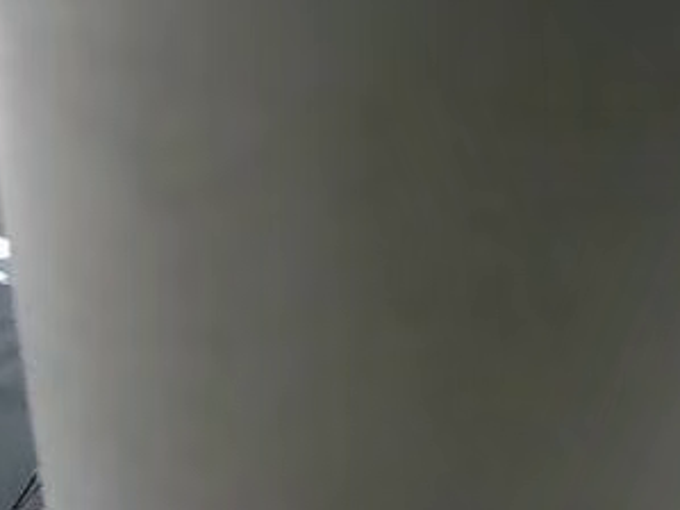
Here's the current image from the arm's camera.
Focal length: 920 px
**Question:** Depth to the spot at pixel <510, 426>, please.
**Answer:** Looks like 0.046 m.

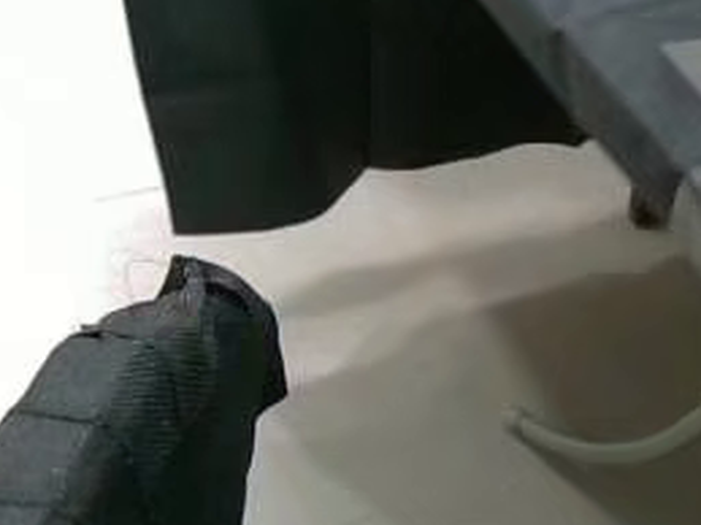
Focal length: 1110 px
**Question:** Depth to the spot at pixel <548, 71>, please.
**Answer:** Looks like 0.301 m.

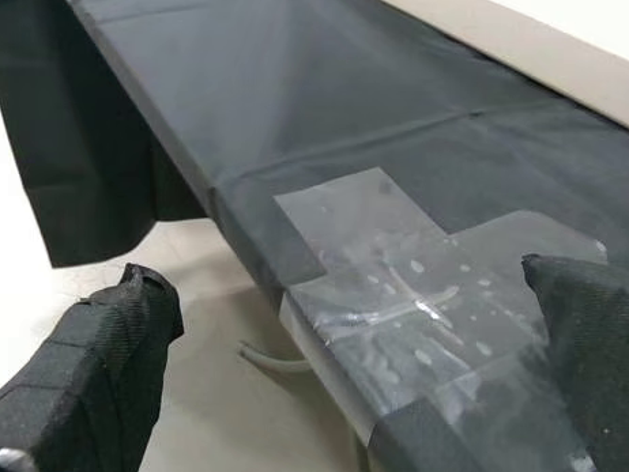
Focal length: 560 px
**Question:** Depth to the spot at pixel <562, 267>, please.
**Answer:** Looks like 0.092 m.

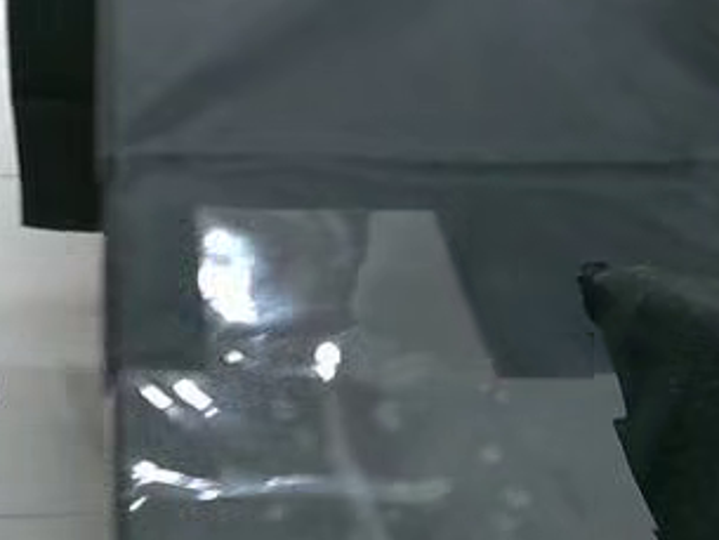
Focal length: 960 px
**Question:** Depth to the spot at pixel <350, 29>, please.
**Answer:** Looks like 0.294 m.

